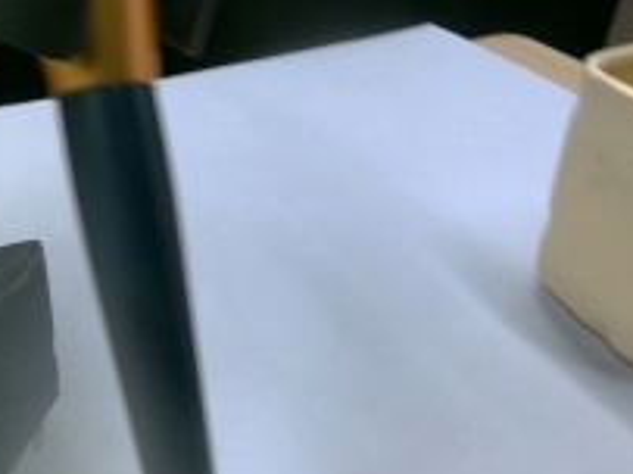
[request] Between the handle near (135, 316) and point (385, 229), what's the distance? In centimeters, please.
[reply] 25.3
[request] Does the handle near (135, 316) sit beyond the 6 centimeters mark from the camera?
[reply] Yes.
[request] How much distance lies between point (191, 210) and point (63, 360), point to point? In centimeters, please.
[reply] 11.7
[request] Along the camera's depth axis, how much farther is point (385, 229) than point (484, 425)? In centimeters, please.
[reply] 10.0
